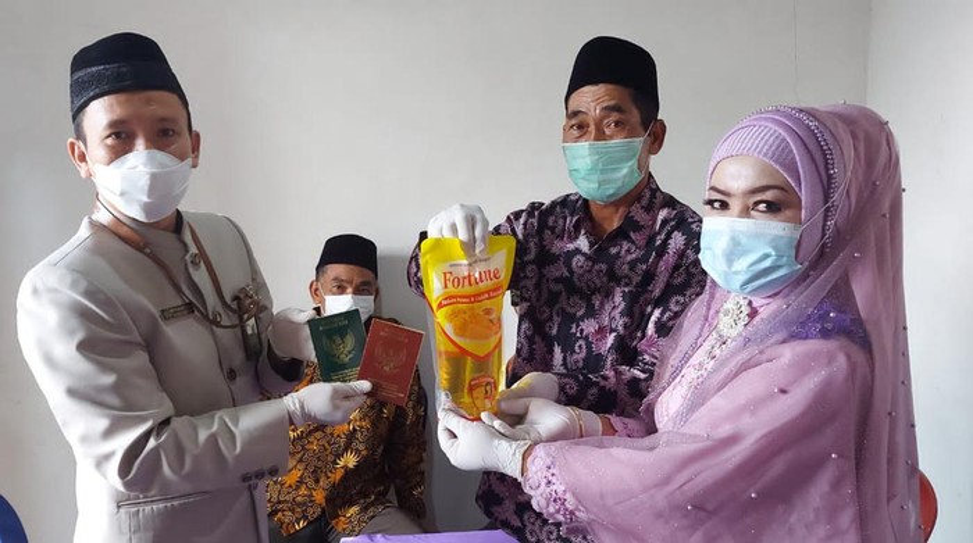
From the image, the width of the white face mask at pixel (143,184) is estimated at 0.5 feet.
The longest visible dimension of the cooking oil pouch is 0.9 feet.
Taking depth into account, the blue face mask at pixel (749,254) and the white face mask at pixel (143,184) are 2.9 feet apart.
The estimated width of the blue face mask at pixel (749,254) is 0.5 feet.
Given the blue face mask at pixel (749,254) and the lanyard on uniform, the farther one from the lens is the lanyard on uniform.
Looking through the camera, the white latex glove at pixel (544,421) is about 4.9 feet away.
